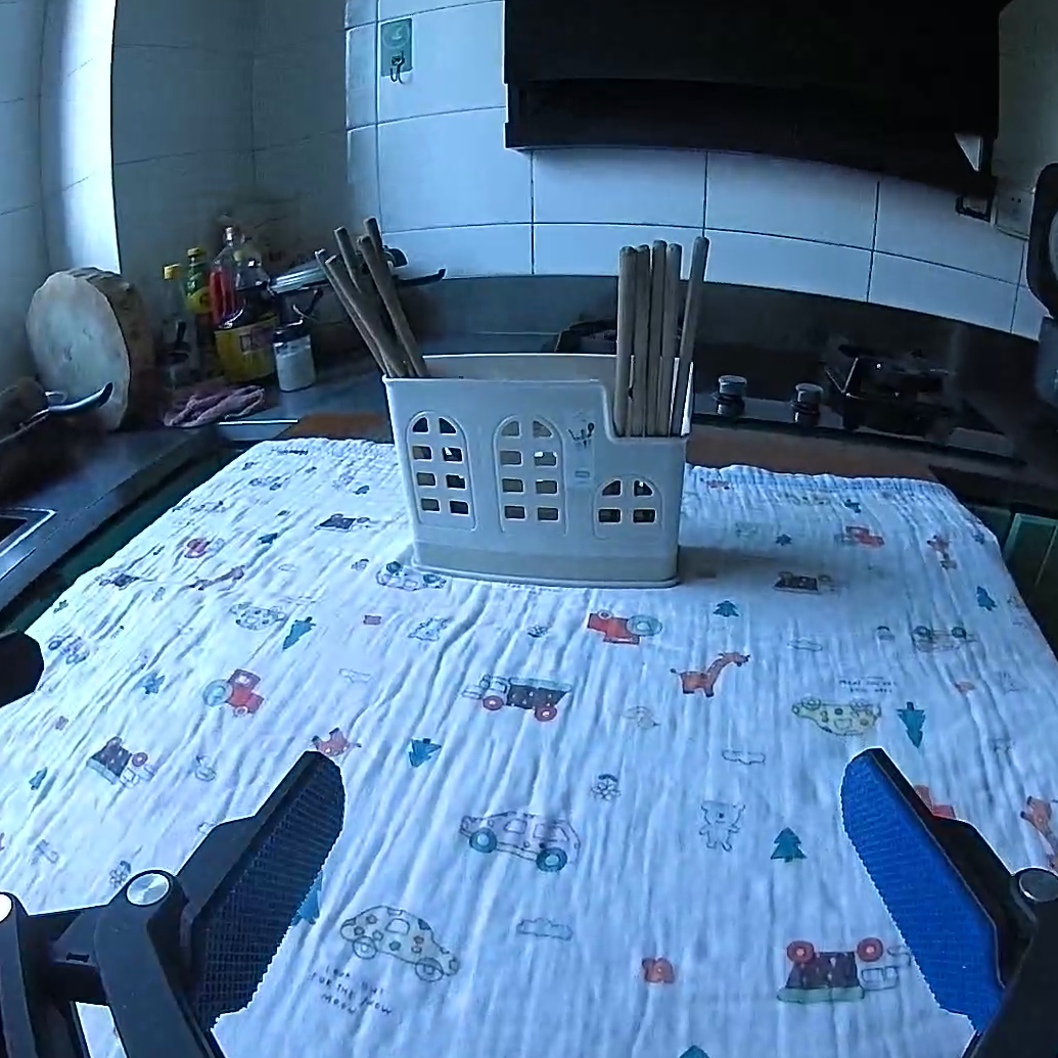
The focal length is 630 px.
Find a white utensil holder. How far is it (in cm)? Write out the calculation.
Pixel: (518, 479)
Edges: (400, 467), (683, 472)
Apparent size = sqrt((683 - 400)^2 + (472 - 467)^2) = 283 px
True size ≈ 18.6 cm
Distance = focal length * true size / apparent size = 630 * 18.6 / 283 = 41.4 cm
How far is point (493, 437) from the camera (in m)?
0.378
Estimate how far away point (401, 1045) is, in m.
0.178
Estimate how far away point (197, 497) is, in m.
0.567
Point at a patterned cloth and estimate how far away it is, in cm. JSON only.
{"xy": [592, 959], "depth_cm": 21.3}
